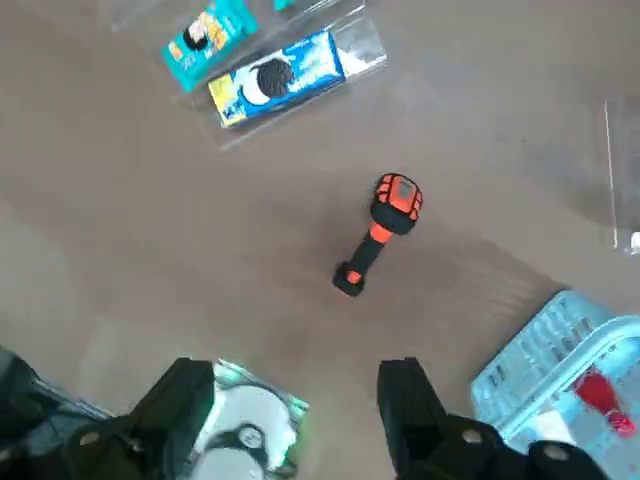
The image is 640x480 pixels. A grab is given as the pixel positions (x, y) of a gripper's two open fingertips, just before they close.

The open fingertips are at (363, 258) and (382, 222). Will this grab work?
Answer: No

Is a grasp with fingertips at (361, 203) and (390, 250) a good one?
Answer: Yes

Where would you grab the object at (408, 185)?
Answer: [[360, 227], [390, 247]]

